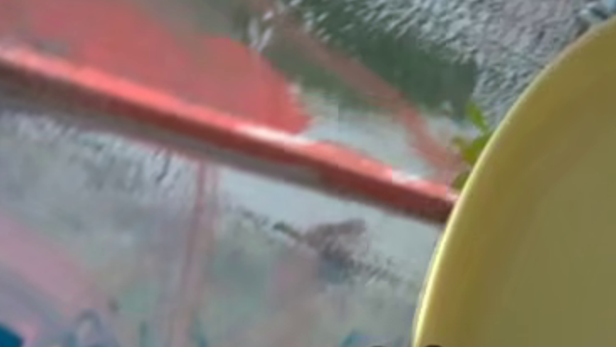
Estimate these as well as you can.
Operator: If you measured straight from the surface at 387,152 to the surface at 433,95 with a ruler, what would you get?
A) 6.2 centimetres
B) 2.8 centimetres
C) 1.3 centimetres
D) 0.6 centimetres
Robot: A) 6.2 centimetres
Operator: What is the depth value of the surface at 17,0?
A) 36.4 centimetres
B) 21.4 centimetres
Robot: A) 36.4 centimetres
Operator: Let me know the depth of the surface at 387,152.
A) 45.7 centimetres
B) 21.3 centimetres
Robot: A) 45.7 centimetres
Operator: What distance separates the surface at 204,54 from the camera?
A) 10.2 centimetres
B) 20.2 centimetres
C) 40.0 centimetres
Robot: C) 40.0 centimetres
